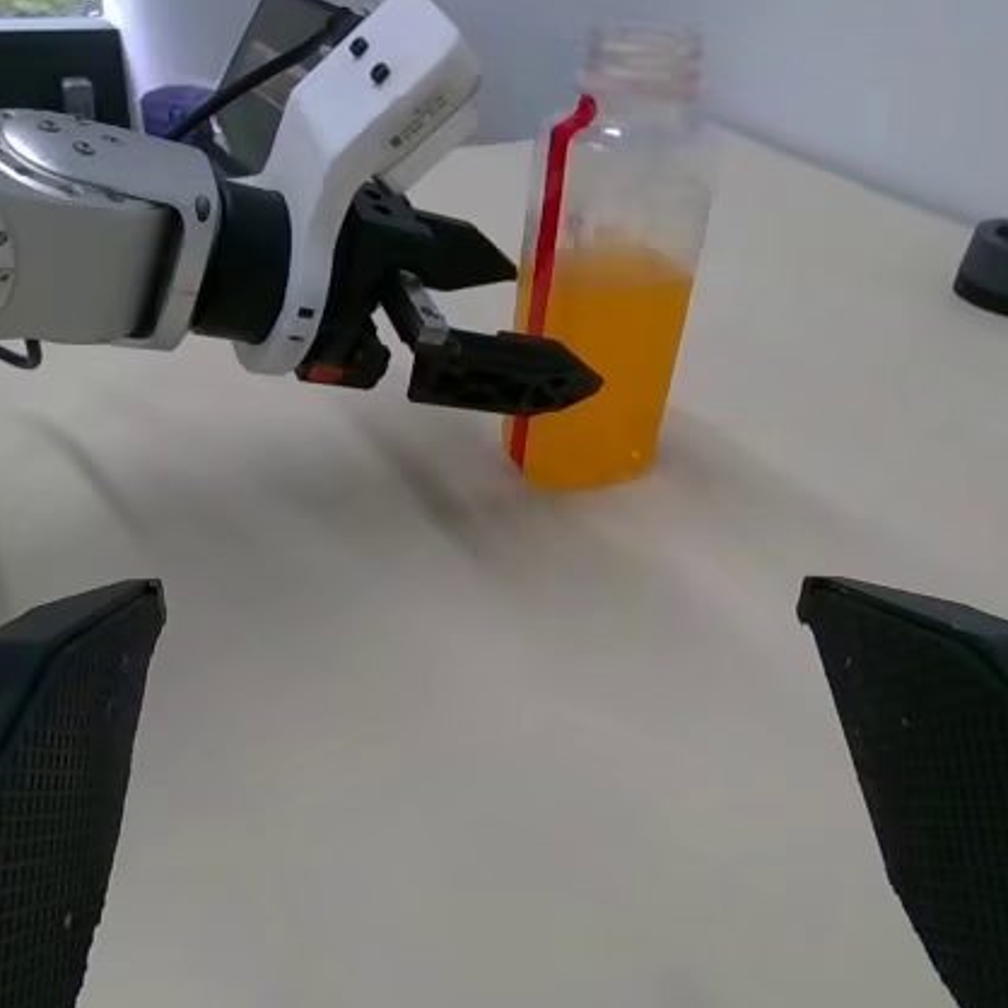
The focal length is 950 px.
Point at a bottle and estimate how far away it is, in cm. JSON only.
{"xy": [623, 167], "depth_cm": 29.5}
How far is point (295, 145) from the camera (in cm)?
29.6
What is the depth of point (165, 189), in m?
0.275
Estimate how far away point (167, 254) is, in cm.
28.4
